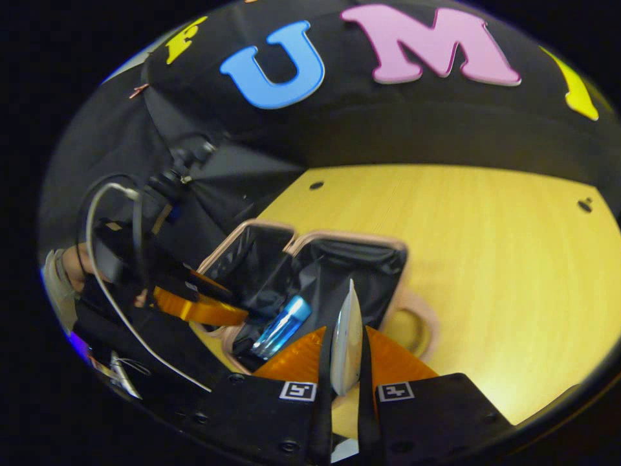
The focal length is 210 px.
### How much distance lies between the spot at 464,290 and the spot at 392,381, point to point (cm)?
30.4 centimetres

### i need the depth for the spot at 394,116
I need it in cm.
43.6 centimetres

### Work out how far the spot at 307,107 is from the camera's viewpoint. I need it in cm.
50.2 centimetres

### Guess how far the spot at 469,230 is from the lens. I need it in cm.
34.1 centimetres

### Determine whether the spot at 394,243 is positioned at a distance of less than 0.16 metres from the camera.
no

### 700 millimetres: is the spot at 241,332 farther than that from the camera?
no

